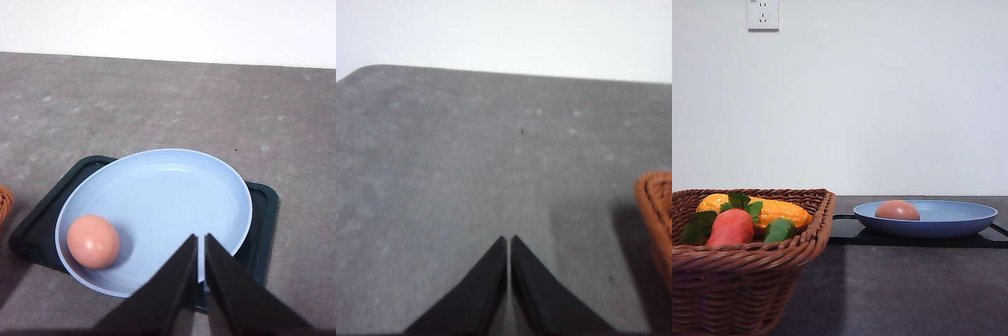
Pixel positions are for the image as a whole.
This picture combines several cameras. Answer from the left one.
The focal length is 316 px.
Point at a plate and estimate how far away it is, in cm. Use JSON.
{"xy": [179, 182], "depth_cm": 38.4}
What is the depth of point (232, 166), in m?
0.422
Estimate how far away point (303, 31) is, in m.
0.604
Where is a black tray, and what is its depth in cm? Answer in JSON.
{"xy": [264, 210], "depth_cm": 35.3}
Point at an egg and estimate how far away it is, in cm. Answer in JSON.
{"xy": [93, 241], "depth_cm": 28.9}
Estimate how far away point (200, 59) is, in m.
0.685
